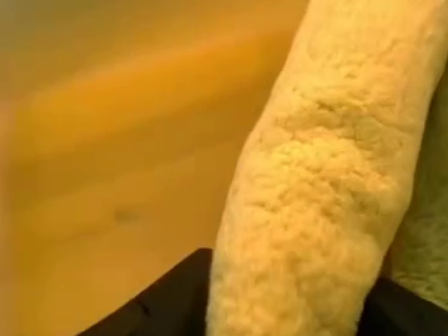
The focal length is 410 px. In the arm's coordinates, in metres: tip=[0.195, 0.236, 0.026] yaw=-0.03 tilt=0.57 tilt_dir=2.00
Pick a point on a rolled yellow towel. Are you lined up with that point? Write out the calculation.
Rolled yellow towel: at (328, 209)
Going straight down, the gripper lands at: (275, 270)
Offset right in the picture ≈ 0.017 m
Offset up in the picture ≈ 0.013 m
Picture right, in the arm's axes = (cos(yaw), sin(yaw)) = (cos(-0.03), sin(-0.03)) = (1.000, -0.030)
Picture up, in the arm's axes = (-sin(yaw), cos(yaw)) = (0.030, 1.000)
Move = offset right * picture right + offset up * picture up = 0.017 * (1.000, -0.030) + 0.013 * (0.030, 1.000) = (0.017, 0.012) m
Target = tip + move = (0.195, 0.236) + (0.017, 0.012) = (0.212, 0.248) m
Length of the move = sqrt(0.017^2 + 0.012^2) = 0.021 m
Lined up (within 0.02 m)? 0.021 >= 0.02, so no
